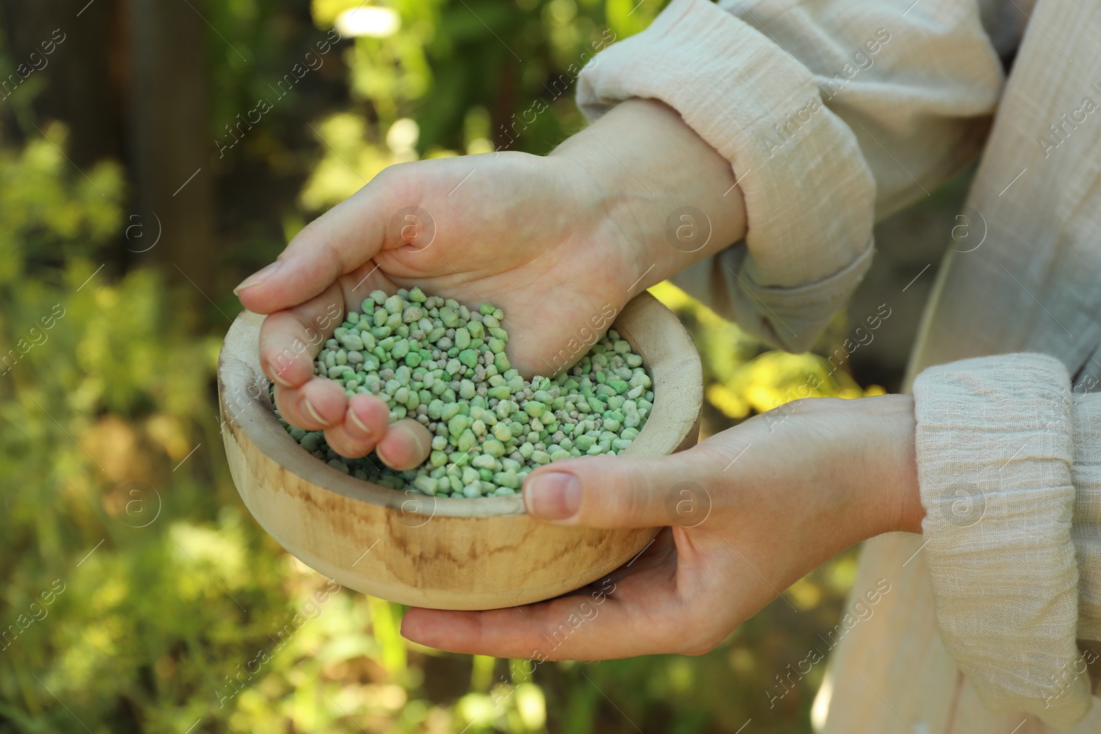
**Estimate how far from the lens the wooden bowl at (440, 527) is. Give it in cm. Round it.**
approximately 42 centimeters

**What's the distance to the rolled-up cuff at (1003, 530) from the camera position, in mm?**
approximately 434 millimeters

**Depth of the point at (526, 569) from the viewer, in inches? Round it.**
approximately 17 inches

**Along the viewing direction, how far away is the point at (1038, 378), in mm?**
approximately 449 millimeters

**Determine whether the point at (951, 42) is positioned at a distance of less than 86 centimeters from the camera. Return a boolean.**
true

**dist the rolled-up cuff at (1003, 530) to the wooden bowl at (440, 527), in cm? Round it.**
approximately 18 centimeters

